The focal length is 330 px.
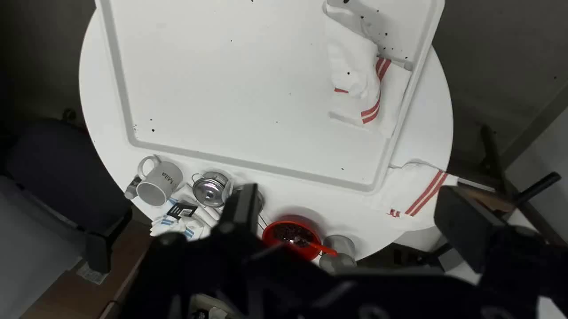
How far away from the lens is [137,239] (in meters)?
2.21

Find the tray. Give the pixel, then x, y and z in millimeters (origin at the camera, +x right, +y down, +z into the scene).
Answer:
(231, 97), at (-120, -142, 734)

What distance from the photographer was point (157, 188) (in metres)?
0.82

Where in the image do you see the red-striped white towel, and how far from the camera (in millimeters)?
(357,75), 608 millimeters

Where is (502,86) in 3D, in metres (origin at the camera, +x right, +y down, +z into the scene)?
(0.851, -0.289, 1.268)

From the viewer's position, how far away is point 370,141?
2.396ft

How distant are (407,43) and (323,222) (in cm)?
50.8

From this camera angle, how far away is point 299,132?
2.472ft

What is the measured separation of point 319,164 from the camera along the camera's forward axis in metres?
0.79

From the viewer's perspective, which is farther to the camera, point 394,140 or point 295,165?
point 295,165

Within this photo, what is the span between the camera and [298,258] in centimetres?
9.2

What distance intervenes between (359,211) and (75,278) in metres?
1.81

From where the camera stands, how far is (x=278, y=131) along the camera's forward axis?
763mm

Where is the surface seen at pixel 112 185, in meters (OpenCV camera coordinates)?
(-0.727, 0.105, 1.381)

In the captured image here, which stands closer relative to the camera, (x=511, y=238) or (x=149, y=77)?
(x=511, y=238)

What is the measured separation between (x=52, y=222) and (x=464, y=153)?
1.91m

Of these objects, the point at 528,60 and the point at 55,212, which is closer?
the point at 528,60

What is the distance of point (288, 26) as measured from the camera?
2.048 ft

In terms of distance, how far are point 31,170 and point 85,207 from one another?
274mm
